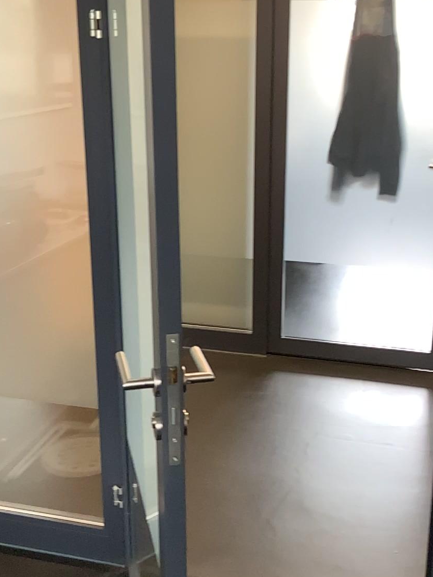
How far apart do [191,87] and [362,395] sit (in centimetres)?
173

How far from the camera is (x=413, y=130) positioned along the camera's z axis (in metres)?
3.83

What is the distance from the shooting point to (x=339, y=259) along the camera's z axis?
4.09 meters

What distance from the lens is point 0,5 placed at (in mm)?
2245

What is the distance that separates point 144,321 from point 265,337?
1.96m

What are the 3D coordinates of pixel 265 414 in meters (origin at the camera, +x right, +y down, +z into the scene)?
(0.22, 0.56, 3.65)

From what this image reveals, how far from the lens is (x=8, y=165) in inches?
94.0

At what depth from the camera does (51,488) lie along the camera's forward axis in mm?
3052

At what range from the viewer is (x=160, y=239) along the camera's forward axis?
1414mm

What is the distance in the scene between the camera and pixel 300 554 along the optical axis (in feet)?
8.70

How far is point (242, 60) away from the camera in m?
4.05

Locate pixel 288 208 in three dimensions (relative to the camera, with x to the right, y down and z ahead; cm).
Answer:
(36, -40, 408)

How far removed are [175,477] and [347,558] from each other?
4.38 feet

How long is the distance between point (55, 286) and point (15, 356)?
0.92ft

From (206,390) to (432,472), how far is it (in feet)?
5.74

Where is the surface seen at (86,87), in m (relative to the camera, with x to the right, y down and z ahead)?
(-0.35, -0.54, 2.24)

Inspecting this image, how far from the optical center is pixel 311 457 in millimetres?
3266
